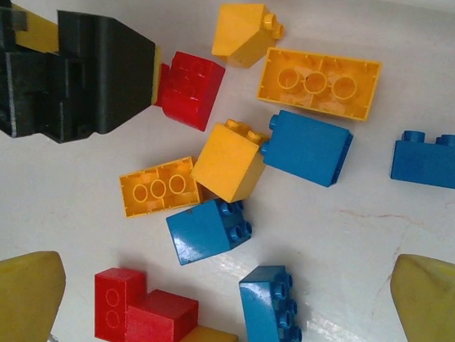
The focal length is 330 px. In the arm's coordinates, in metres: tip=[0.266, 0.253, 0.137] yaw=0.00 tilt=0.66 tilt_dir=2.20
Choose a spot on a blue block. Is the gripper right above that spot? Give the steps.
Blue block: pixel (441, 163)
Where the gripper would land: (310, 215)
Gap right in the picture ≈ 0.065 m
Gap up in the picture ≈ 0.032 m
Picture right, in the arm's axes = (cos(yaw), sin(yaw)) = (cos(0.00), sin(0.00)) = (1.000, 0.000)
Picture up, in the arm's axes = (-sin(yaw), cos(yaw)) = (0.000, 1.000)
Move = gap right × picture right + gap up × picture up = 0.065 × (1.000, 0.000) + 0.032 × (0.000, 1.000) = (0.065, 0.032) m
Target = tip + move = (0.266, 0.253) + (0.065, 0.032) = (0.331, 0.285) m
Length of the move = √(0.065² + 0.032²) = 0.072 m
Lined up (within 0.02 m)? 0.072 ≥ 0.02, so no
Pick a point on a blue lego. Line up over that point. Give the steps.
Blue lego: pixel (211, 228)
Where the gripper would land: (310, 215)
Gap right in the picture ≈ -0.054 m
Gap up in the picture ≈ -0.008 m
Picture right, in the arm's axes = (cos(yaw), sin(yaw)) = (cos(0.00), sin(0.00)) = (1.000, 0.000)
Picture up, in the arm's axes = (-sin(yaw), cos(yaw)) = (0.000, 1.000)
Move = gap right × picture right + gap up × picture up = -0.054 × (1.000, 0.000) + (-0.008) × (0.000, 1.000) = (-0.054, -0.008) m
Target = tip + move = (0.266, 0.253) + (-0.054, -0.008) = (0.212, 0.245) m
Length of the move = √((-0.054)² + (-0.008)²) = 0.055 m
Lined up to begin with (within 0.02 m)? 0.055 ≥ 0.02, so no
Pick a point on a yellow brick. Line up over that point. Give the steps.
Yellow brick: pixel (229, 167)
Where the gripper would land: (310, 215)
Gap right in the picture ≈ -0.041 m
Gap up in the picture ≈ 0.030 m
Picture right, in the arm's axes = (cos(yaw), sin(yaw)) = (cos(0.00), sin(0.00)) = (1.000, 0.000)
Picture up, in the arm's axes = (-sin(yaw), cos(yaw)) = (0.000, 1.000)
Move = gap right × picture right + gap up × picture up = -0.041 × (1.000, 0.000) + 0.030 × (0.000, 1.000) = (-0.041, 0.030) m
Target = tip + move = (0.266, 0.253) + (-0.041, 0.030) = (0.225, 0.283) m
Length of the move = √((-0.041)² + 0.030²) = 0.051 m
Lined up to begin with (within 0.02 m)? 0.051 ≥ 0.02, so no
